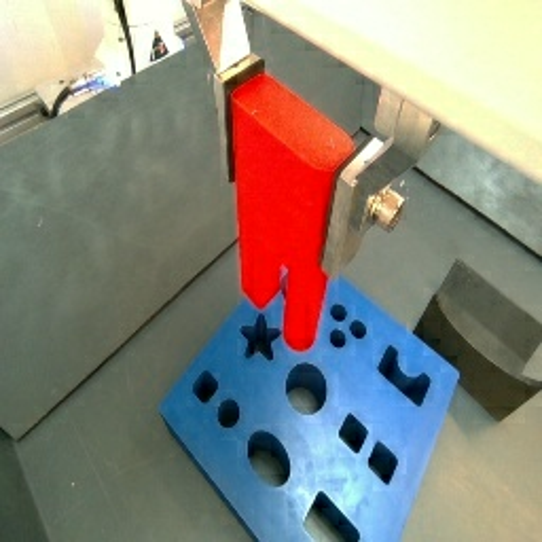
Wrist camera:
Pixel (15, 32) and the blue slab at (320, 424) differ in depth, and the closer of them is the blue slab at (320, 424).
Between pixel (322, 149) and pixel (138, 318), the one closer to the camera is pixel (322, 149).
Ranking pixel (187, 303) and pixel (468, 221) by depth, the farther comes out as pixel (468, 221).
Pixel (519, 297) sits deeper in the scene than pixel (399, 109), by 14.7 inches.
